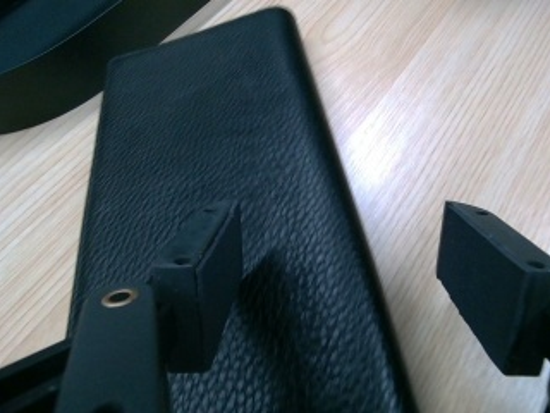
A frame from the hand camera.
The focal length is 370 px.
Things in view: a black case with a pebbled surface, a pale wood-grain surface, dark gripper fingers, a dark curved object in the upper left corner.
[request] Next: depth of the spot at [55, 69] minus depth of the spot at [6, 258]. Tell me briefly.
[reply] By about 2.8 centimetres.
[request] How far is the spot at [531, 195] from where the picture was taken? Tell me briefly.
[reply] I'd say 11.9 centimetres.
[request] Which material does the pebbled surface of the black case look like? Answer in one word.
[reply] Leather
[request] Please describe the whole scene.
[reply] A black, rectangular item with a leather-like texture lies on a light wood-grain surface. Two dark gripper fingers reach in from the bottom and right, one of them over the item. Part of a dark, curved object shows in the upper left corner.
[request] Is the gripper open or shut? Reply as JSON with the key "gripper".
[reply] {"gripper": "open"}
